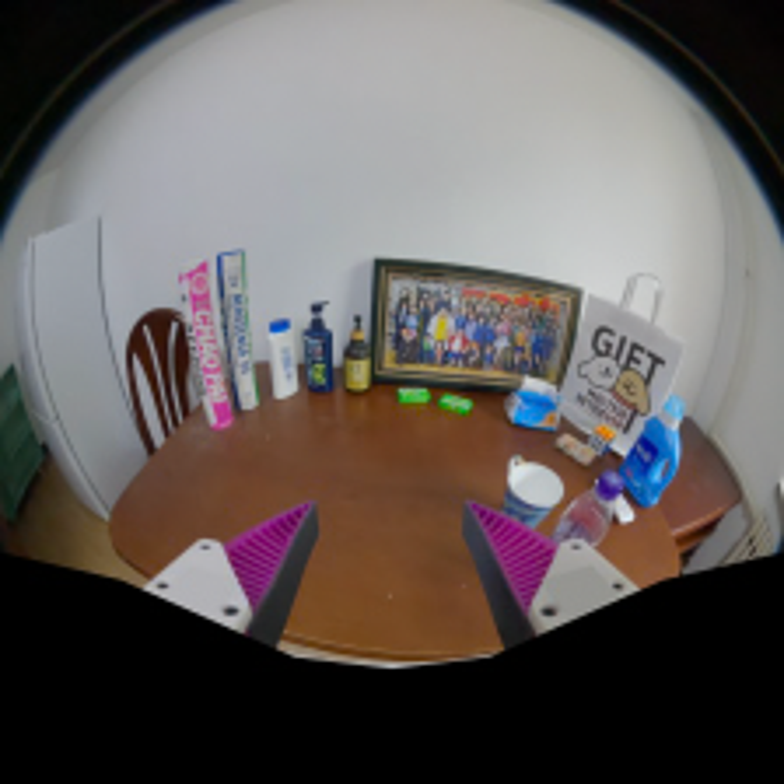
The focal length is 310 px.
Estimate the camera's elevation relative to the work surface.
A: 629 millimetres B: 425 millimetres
B: 425 millimetres

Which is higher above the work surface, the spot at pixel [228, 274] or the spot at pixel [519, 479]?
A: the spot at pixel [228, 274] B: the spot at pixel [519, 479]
A: the spot at pixel [228, 274]

